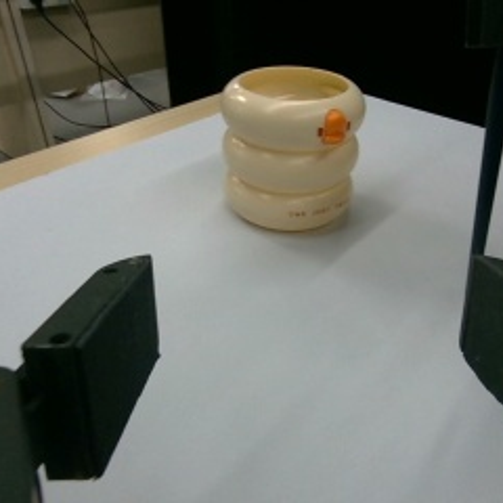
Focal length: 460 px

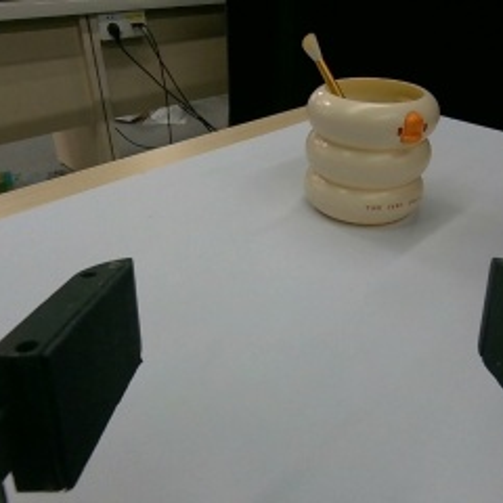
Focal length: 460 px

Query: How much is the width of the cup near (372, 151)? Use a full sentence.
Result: The cup near (372, 151) is approximately 9.7 centimeters in width.
